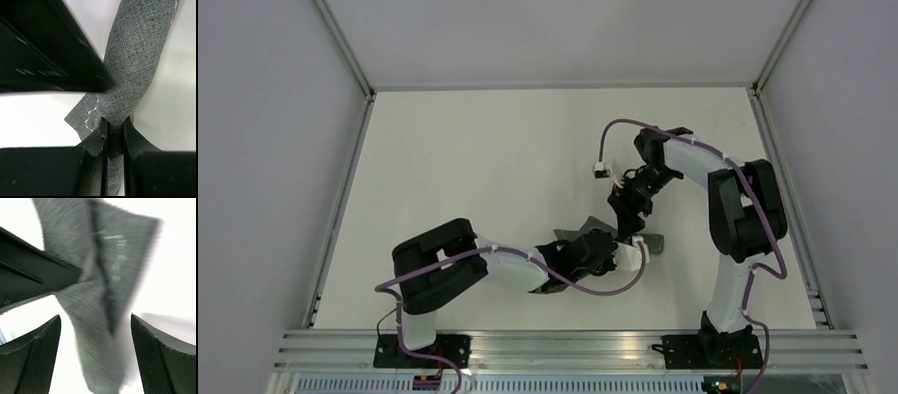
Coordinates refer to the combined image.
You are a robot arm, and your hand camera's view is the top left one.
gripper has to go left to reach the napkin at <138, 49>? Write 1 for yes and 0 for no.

0

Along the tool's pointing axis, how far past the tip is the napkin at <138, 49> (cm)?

3.4 centimetres

